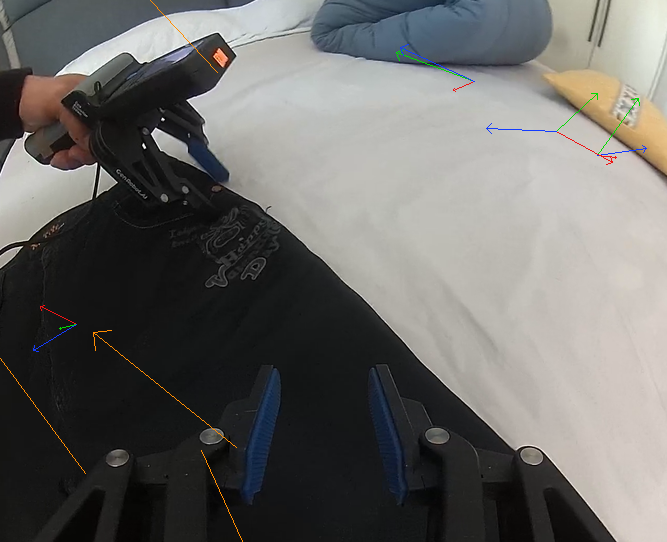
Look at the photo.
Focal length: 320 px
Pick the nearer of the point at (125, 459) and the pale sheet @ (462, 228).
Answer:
The point at (125, 459)
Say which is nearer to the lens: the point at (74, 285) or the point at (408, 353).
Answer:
The point at (408, 353)
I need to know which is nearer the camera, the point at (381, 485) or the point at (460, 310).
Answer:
The point at (381, 485)
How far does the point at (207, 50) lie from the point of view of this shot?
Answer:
16.6 centimeters
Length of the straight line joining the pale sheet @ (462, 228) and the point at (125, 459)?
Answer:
25.0 centimeters
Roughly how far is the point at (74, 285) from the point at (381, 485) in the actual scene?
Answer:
28.4 centimeters
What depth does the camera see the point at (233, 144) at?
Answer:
34.3 centimeters
